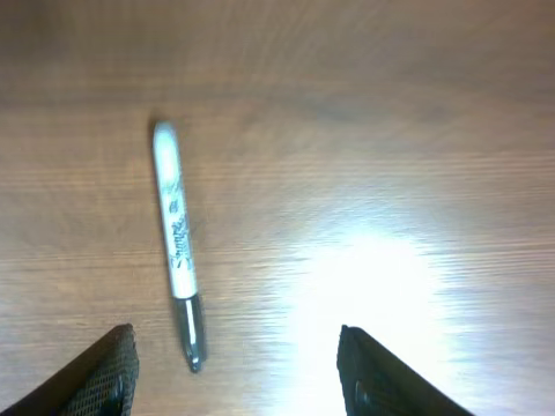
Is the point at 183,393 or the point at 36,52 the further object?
the point at 183,393

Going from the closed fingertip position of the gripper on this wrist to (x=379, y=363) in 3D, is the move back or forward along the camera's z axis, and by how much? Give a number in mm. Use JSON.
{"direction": "back", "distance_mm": 20}

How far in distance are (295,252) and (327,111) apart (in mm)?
75

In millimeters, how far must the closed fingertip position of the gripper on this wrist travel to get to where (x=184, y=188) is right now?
106

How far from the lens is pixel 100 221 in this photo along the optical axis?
0.180 meters

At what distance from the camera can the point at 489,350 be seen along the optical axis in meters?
0.250

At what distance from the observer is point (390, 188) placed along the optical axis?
0.668ft

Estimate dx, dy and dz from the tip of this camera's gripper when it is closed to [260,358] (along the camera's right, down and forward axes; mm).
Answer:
(0, 55, 127)

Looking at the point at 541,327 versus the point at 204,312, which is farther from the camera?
the point at 541,327

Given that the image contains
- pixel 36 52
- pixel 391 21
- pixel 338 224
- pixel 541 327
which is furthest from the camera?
pixel 541 327

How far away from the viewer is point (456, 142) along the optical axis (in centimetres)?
20.3

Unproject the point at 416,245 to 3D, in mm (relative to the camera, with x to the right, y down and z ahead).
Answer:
(77, 21, 217)

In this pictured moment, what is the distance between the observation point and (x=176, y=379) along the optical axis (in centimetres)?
21.6

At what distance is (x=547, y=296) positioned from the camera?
0.801 feet

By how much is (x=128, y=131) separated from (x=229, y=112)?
4.8 centimetres

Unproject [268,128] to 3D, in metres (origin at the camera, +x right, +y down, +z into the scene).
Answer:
(-0.005, -0.038, 0.183)

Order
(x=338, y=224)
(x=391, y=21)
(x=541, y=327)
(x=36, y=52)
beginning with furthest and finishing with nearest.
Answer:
(x=541, y=327)
(x=338, y=224)
(x=391, y=21)
(x=36, y=52)

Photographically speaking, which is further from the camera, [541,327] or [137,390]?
[541,327]

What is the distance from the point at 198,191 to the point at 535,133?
179 mm

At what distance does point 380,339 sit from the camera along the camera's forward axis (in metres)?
0.233

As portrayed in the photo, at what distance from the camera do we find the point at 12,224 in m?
0.173

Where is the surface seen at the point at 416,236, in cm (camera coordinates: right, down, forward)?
(7.6, 1.6, 21.5)

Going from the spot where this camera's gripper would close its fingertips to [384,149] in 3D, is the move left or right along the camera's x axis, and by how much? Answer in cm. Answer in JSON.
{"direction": "right", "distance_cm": 6.4}

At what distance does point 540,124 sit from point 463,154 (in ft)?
0.141

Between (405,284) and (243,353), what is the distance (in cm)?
10.2

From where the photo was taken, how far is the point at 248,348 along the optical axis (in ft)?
0.716

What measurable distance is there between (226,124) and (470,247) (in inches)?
6.06
